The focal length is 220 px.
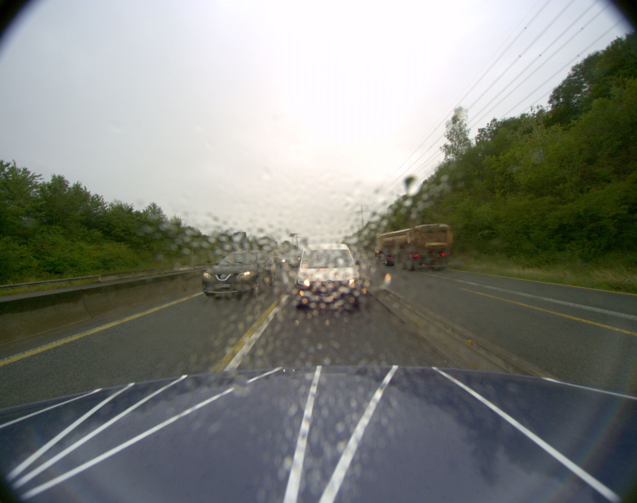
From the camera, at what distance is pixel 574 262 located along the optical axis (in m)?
10.8

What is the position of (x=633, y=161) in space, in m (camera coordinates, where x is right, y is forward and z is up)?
(16.76, 11.87, 4.77)

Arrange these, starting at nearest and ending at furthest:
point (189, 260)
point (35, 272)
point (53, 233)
point (35, 272) < point (53, 233) < point (189, 260)

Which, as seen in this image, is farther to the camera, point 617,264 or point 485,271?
point 485,271

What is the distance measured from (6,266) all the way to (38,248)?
6.68 meters

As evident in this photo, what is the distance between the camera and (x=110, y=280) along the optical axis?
24.6m

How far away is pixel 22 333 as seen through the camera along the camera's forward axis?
4.55 m

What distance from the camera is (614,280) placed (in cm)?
826

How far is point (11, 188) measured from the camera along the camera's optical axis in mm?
24957

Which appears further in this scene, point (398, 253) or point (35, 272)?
point (35, 272)

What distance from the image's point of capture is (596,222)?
10672 millimetres

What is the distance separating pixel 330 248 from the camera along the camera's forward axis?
759 centimetres

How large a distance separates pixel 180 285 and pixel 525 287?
13.9 meters

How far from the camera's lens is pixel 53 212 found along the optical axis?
1203 inches

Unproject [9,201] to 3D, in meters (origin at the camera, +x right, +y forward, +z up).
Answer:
(-37.24, 27.43, 6.02)

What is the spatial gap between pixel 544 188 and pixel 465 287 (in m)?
16.2

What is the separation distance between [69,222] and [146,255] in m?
10.0

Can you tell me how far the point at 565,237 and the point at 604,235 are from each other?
1769 mm

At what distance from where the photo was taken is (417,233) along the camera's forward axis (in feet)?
45.4

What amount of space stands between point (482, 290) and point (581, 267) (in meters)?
6.58

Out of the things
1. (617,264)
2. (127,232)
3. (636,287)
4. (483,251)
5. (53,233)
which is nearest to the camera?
(636,287)

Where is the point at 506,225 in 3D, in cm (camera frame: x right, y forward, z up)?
(1367, 1626, 188)

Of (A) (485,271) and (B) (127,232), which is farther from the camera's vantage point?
(B) (127,232)
